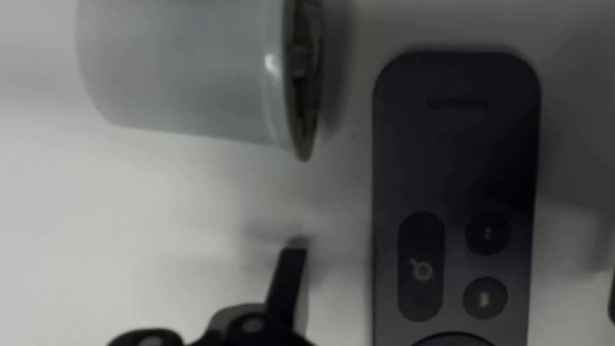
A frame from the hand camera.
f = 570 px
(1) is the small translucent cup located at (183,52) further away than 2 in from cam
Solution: yes
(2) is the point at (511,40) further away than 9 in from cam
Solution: no
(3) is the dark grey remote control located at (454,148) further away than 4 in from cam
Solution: yes
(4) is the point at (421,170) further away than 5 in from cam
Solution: yes
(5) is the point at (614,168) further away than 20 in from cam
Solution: no
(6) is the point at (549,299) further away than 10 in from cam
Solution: no
